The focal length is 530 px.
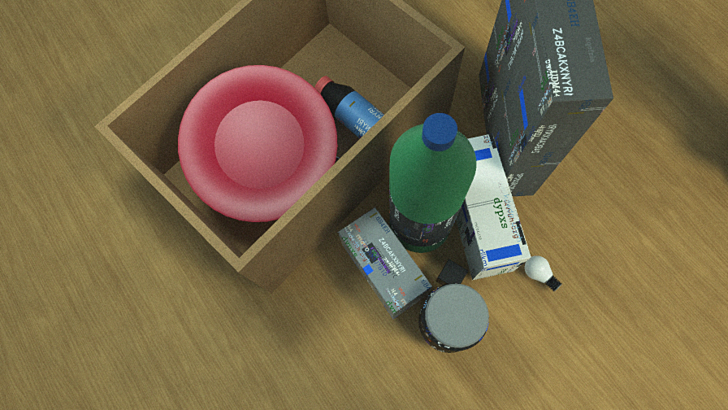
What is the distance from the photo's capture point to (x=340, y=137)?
0.799 metres

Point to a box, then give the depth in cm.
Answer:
(384, 263), 66.4 cm

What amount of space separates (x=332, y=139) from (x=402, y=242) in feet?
0.551

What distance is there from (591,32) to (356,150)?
0.271 metres

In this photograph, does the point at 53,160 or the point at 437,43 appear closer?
the point at 437,43

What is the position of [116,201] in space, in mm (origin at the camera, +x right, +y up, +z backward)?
(-371, 5, -788)

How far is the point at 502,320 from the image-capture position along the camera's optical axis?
27.97 inches

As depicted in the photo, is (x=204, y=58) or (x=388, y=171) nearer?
(x=204, y=58)

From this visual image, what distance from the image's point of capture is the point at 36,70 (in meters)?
0.863

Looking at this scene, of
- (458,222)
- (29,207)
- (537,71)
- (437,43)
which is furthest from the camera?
(29,207)

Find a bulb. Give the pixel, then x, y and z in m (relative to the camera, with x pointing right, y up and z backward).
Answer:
[541, 272], at (0.236, -0.089, -0.697)

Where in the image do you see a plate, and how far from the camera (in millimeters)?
(256, 141), 697 millimeters

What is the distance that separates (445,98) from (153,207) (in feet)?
1.499

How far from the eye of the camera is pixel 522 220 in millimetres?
751

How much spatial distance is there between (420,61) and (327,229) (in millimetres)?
267

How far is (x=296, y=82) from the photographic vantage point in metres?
0.694

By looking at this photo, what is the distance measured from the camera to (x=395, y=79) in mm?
824

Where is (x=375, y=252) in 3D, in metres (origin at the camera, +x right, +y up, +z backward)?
(0.015, -0.060, -0.669)

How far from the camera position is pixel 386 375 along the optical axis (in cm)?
69.6

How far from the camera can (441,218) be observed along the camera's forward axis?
0.581 meters

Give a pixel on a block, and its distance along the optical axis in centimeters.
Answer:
[452, 273], 70.2 centimeters
